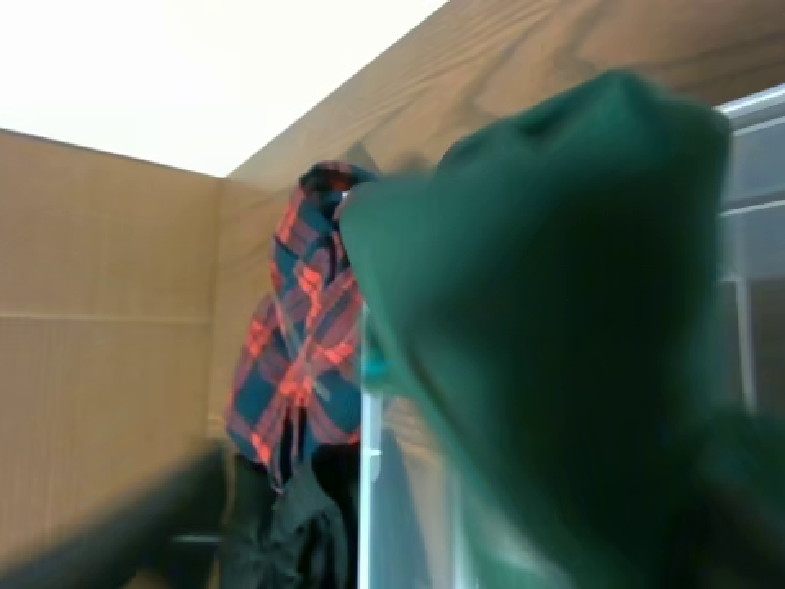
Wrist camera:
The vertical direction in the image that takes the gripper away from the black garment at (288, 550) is up.
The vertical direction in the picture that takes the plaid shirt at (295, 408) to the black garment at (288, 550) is down.
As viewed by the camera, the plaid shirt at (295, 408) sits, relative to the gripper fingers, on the left.
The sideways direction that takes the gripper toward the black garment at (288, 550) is left.
